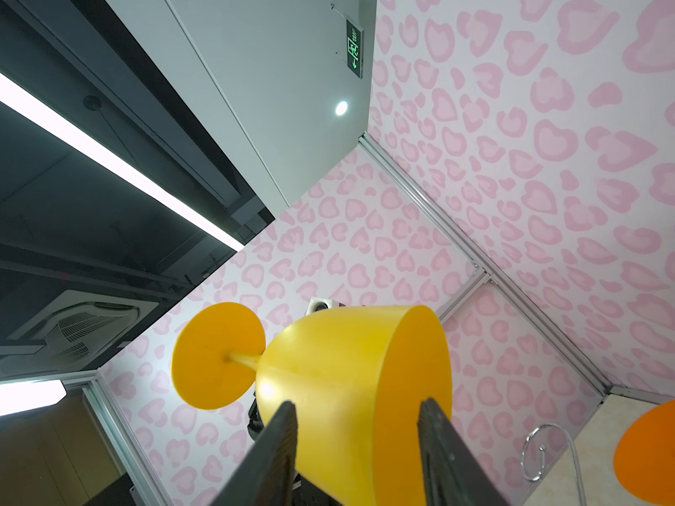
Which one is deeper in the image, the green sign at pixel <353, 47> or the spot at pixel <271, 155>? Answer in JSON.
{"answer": "spot at pixel <271, 155>"}
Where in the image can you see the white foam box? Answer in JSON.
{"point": null}
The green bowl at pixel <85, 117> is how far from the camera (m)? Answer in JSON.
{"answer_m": null}
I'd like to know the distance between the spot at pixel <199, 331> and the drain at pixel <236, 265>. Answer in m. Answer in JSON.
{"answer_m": null}
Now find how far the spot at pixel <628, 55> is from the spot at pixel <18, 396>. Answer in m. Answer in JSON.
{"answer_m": 1.15}
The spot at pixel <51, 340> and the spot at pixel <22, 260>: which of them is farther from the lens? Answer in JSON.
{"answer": "spot at pixel <51, 340>"}
